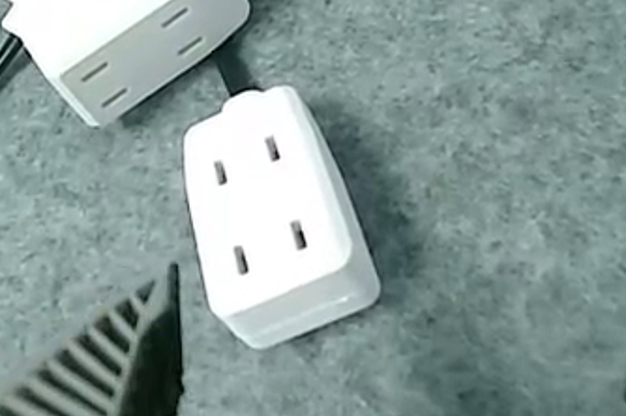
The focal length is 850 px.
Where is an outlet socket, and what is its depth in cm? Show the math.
Position in the image: (276, 212)
Edge pixels: (225, 101), (308, 330)
Apparent size = √((308 - 225)² + (330 - 101)²) = 244 px
Actual size ≈ 4.8 cm
Depth = focal length × actual size / apparent size = 850 × 4.8 / 244 = 16.7 cm
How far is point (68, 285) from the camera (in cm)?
18.9
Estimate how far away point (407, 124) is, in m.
0.175
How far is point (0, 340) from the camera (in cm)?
18.9
